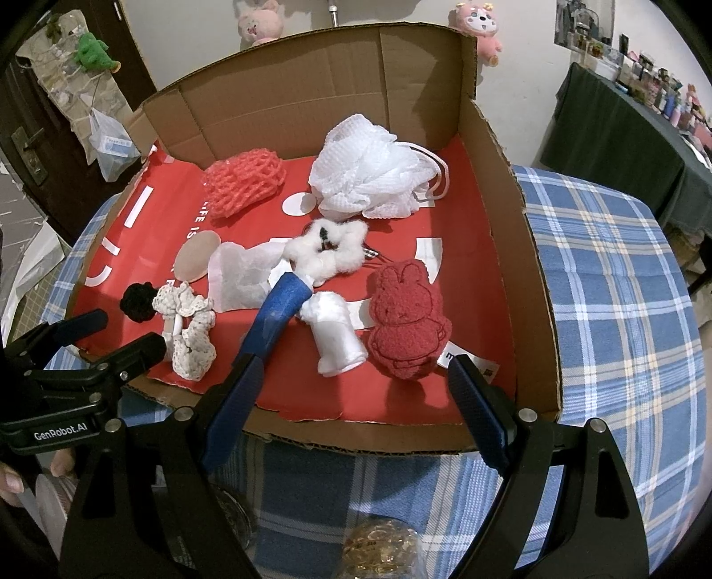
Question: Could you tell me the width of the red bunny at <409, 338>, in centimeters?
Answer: Roughly 4.3 centimeters

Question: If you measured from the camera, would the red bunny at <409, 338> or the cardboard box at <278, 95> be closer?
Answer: The red bunny

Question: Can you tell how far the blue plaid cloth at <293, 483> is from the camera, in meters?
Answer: Roughly 0.130 meters

